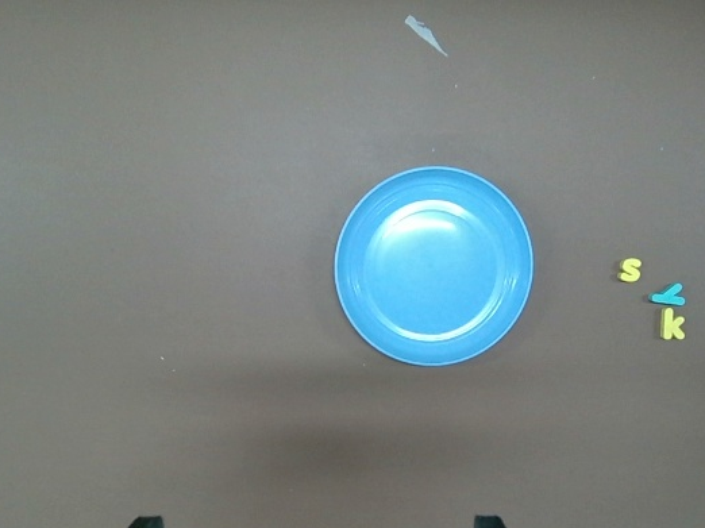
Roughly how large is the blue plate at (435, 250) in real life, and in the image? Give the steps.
True span ≈ 19.6 cm
Edges: (434, 168), (434, 365)
Span in pixels = 365 − 168 = 197 px
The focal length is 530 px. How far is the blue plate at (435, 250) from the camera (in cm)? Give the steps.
Depth = focal length × true span ÷ span in pixels = 530 × 19.6 ÷ 197 = 52.7 cm
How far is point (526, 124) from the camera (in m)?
0.52
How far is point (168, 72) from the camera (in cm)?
52.1
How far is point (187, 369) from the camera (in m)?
0.56
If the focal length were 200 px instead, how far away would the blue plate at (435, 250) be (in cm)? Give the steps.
Depth = focal length × true span ÷ span in pixels = 200 × 19.6 ÷ 197 = 19.9 cm
